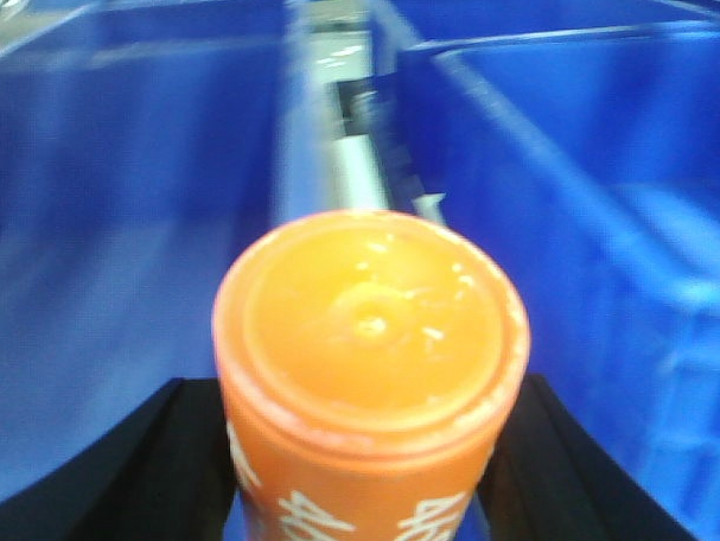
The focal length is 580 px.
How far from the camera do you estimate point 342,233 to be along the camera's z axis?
0.315 feet

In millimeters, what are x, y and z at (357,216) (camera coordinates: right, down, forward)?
(0, -9, 99)

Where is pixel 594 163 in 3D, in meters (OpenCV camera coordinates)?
(0.239, -0.110, 0.602)

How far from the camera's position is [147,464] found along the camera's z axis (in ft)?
0.279

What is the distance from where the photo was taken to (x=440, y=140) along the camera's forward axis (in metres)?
0.547

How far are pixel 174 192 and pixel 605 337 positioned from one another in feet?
1.430

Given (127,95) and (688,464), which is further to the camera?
(127,95)

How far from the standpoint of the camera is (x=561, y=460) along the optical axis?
0.277 ft

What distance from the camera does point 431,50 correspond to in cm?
54.4

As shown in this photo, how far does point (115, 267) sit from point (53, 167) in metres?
0.117

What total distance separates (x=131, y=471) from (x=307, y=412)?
0.026m

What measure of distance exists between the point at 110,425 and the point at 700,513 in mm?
330

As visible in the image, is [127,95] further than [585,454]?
Yes

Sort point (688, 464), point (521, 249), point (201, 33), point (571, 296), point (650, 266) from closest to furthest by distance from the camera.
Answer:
point (650, 266)
point (688, 464)
point (571, 296)
point (521, 249)
point (201, 33)

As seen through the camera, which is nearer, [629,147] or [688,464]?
[688,464]

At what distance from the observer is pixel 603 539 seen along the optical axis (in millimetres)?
71

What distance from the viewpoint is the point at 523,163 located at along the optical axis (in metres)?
0.330

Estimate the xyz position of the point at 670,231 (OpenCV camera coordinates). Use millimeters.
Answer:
(288, -36, 555)

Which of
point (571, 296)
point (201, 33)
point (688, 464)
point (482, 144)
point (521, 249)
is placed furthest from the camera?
point (201, 33)

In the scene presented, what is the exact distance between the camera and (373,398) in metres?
0.078

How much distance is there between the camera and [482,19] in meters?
0.914

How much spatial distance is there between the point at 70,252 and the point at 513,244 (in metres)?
0.409

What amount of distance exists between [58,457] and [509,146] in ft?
1.097
